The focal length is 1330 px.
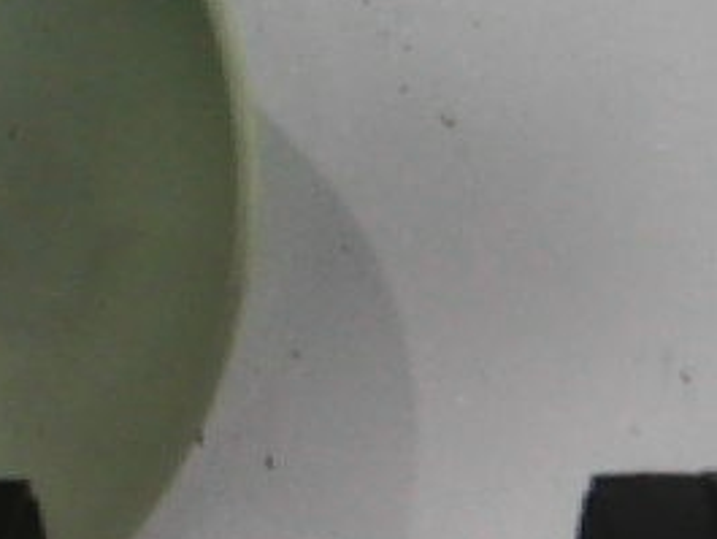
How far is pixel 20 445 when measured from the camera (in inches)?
8.81

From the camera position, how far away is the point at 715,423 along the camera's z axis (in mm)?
224

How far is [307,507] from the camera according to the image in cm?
22.5

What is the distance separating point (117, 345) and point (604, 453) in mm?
83

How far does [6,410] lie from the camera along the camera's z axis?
0.737 feet

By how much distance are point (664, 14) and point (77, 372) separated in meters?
0.12

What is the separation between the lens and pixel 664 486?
10.8cm

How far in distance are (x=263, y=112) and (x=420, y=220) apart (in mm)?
32

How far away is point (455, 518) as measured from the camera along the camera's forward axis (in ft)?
0.74

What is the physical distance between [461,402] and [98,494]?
0.202ft

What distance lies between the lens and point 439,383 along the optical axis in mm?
225

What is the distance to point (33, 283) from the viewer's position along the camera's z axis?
225 mm

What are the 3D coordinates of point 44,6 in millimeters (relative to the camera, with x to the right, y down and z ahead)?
(-53, -45, 223)

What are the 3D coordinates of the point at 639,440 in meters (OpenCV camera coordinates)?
(0.046, 0.028, 0.224)

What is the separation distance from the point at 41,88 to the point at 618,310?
0.342 feet

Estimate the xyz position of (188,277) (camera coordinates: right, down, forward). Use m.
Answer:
(-0.028, 0.001, 0.218)

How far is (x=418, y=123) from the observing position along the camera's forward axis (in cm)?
22.5

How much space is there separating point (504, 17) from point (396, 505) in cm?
8.4
